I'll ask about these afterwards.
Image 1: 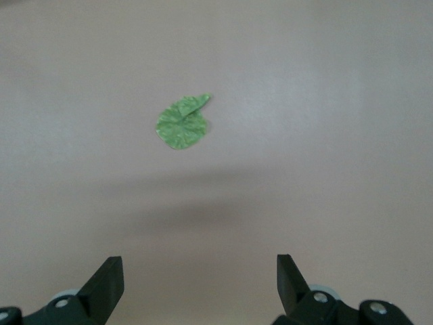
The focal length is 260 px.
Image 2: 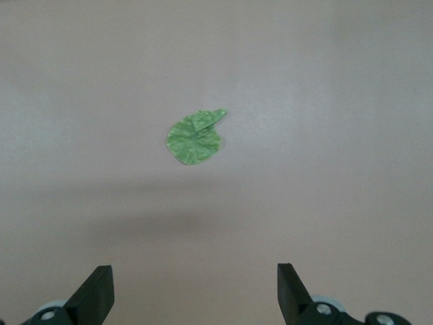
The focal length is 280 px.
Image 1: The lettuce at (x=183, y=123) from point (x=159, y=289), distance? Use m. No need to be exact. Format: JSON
{"answer_m": 0.42}

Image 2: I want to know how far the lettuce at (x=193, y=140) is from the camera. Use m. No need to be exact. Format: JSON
{"answer_m": 0.62}

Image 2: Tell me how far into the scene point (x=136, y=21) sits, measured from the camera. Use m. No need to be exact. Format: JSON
{"answer_m": 0.60}

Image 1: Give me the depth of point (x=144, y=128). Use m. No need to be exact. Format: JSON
{"answer_m": 0.61}

